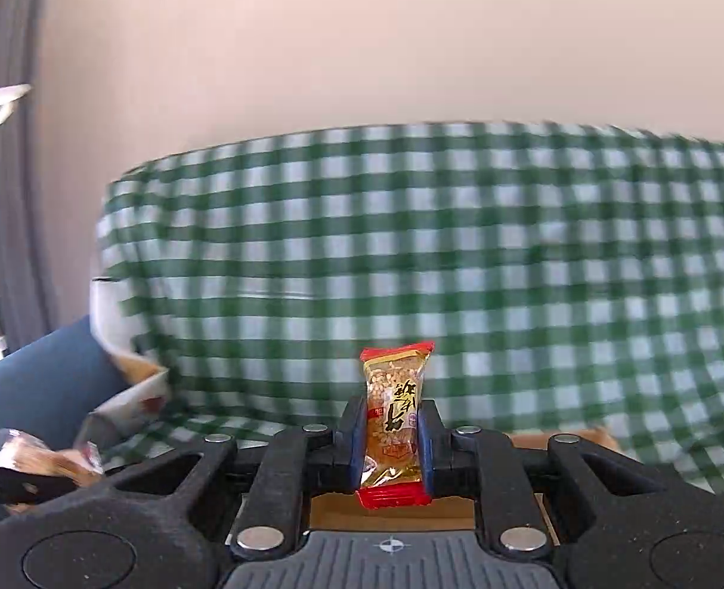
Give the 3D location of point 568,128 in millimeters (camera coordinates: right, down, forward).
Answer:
(317, -263, 608)

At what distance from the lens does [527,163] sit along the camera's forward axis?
598 millimetres

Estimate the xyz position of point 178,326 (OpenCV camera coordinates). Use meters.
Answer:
(-0.272, 0.045, 0.618)

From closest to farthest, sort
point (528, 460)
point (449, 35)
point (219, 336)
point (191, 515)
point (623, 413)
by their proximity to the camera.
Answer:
point (191, 515) → point (528, 460) → point (623, 413) → point (219, 336) → point (449, 35)

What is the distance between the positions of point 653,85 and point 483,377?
2.105ft

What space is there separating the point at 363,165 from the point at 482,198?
0.178 metres

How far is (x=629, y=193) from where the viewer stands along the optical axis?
0.571 m

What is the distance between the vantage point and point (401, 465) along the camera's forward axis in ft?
0.415

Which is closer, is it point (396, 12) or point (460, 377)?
point (460, 377)

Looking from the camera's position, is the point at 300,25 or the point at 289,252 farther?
the point at 300,25

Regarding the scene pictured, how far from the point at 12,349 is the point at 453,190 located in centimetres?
100.9

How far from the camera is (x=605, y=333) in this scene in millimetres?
566

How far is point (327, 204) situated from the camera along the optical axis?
0.636 meters

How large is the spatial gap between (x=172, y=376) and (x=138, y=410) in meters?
0.090

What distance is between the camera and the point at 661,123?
65.3 centimetres

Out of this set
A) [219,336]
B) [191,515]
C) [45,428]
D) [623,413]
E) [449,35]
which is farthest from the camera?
[449,35]

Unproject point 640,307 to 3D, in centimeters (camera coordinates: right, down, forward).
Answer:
(40.5, 1.6, 55.8)

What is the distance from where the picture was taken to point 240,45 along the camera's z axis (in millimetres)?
745

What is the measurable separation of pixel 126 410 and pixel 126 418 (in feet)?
0.080

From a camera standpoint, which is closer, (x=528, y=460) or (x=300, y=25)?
(x=528, y=460)

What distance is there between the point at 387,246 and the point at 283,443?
0.544 meters

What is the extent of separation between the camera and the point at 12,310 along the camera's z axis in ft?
2.665

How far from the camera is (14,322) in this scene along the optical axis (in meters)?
0.816
